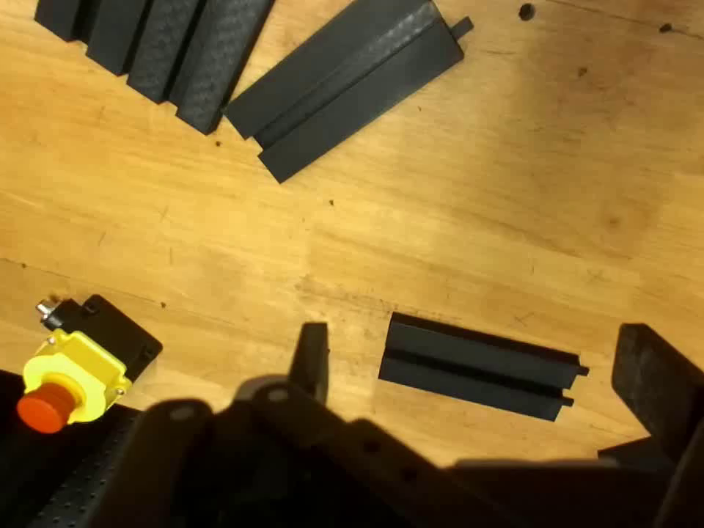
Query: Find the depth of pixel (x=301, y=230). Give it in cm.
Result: 41.9 cm.
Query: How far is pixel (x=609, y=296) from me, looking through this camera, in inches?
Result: 15.4 in.
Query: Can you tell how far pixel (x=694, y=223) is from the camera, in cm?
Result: 35.1 cm.
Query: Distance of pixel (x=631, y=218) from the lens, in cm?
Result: 35.9 cm.
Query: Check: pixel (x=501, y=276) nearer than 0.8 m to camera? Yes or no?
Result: Yes.
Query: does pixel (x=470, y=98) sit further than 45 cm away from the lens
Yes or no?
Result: No.
